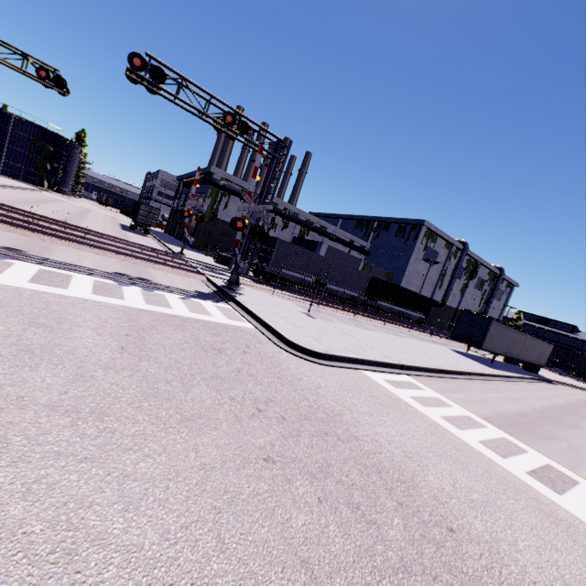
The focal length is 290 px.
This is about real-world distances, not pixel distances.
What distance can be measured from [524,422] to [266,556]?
12153mm

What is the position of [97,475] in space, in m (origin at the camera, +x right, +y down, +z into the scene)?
(-1.99, 1.86, 2.98)

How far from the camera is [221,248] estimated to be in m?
37.5

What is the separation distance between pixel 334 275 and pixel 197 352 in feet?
77.4

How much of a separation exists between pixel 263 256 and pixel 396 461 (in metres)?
22.5

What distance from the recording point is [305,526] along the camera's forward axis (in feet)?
10.6

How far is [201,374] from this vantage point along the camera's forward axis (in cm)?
589

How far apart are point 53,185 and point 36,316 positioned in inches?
3004

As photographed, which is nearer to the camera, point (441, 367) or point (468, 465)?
point (468, 465)

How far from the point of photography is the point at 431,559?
3.38 meters

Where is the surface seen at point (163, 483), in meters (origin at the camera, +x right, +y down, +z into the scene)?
(-1.39, 2.05, 3.15)

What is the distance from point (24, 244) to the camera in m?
11.2

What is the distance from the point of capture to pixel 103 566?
2264 mm

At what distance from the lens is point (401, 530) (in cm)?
366

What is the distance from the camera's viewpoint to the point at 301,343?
9.74 metres

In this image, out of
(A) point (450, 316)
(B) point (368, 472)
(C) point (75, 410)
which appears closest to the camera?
(C) point (75, 410)

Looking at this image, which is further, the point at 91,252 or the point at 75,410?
the point at 91,252

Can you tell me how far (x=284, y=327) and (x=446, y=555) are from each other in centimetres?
836

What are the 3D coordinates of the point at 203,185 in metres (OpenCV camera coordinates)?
(-12.81, -15.43, 42.03)

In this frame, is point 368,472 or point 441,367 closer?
point 368,472

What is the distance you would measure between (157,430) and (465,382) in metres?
15.1

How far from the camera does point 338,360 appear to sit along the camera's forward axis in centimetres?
1004

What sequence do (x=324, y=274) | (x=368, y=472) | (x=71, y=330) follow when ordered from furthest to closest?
(x=324, y=274) → (x=71, y=330) → (x=368, y=472)
